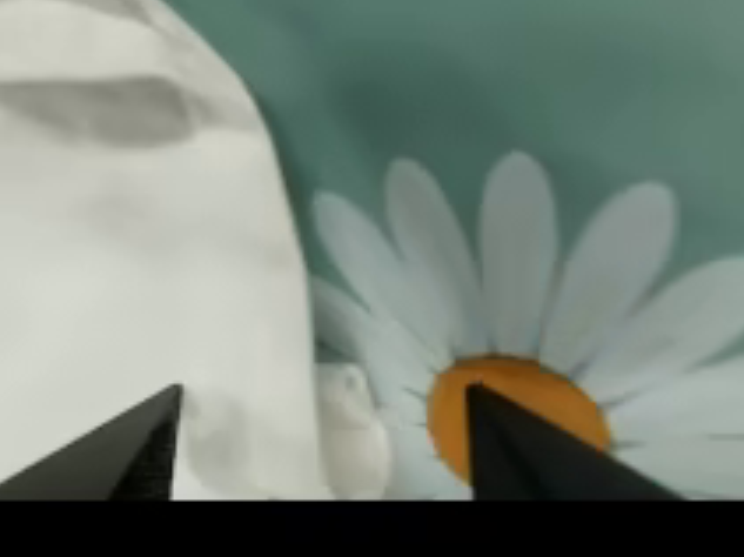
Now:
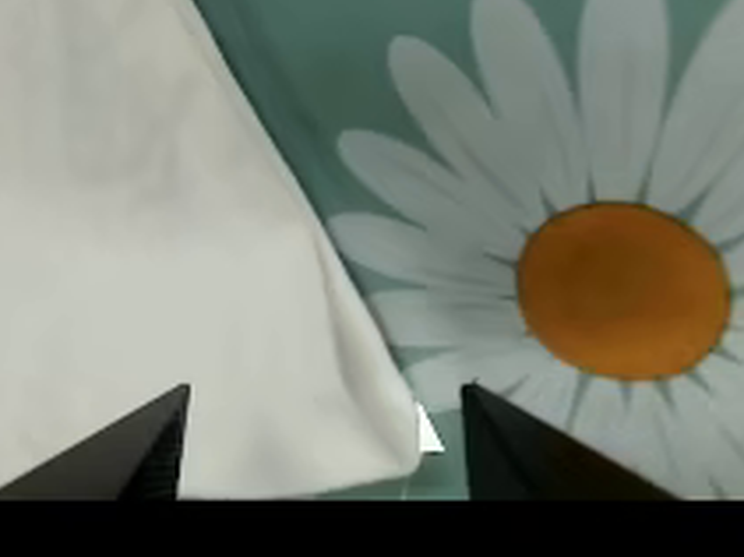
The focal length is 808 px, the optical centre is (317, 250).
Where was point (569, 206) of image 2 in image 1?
[473, 354]
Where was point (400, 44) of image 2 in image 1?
[323, 199]
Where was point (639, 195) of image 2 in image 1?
[534, 353]
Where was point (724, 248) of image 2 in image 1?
[606, 406]
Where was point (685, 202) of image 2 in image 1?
[573, 363]
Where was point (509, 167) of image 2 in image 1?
[420, 315]
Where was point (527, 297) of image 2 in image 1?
[433, 425]
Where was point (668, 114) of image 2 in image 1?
[557, 289]
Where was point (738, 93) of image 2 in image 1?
[616, 279]
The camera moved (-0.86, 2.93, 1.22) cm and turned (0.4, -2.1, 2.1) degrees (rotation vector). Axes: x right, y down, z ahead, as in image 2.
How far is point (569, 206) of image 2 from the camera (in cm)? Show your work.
Same point in image 1: (473, 354)
Lens distortion: small
With the camera's turn undone = (473, 354) rotated by (-0.4, 2.1, -2.1) degrees = (508, 354)
Disparity in y = 354 - 206 = 148 px
Pixels from centre = 354 - 250 = 104 px
Depth = (focal length * move down - pixels from centre * move ahead) / disparity = (808 * 2.93 - 104 * 1.22) / 148 = (2367.44 - 126.88) / 148 = 2240.56 / 148 = 15.1 cm
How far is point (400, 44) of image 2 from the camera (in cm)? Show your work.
Same point in image 1: (323, 199)
Lens distortion: small
With the camera's turn undone = (323, 199) rotated by (-0.4, 2.1, -2.1) degrees = (351, 204)
Disparity in y = 204 - 44 = 160 px
Pixels from centre = 204 - 250 = -46 px
Depth = (focal length * move down - pixels from centre * move ahead) / disparity = (808 * 2.93 - (-46) * 1.22) / 160 = (2367.44 - (-56.12)) / 160 = 2423.56 / 160 = 15.1 cm
